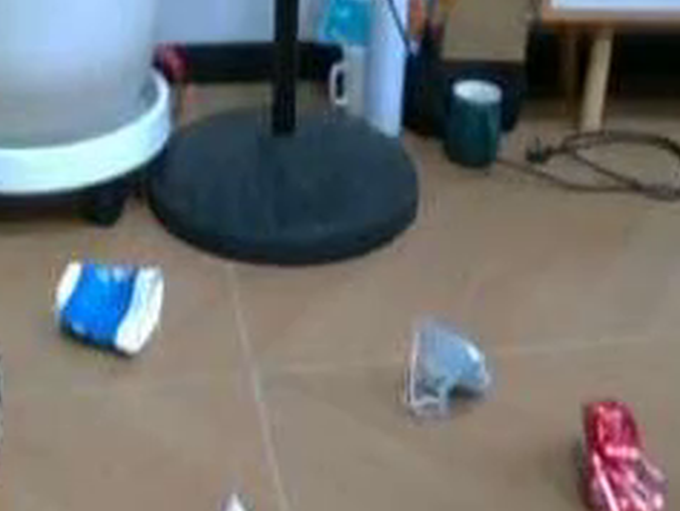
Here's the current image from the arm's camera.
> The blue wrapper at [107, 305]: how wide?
12 cm
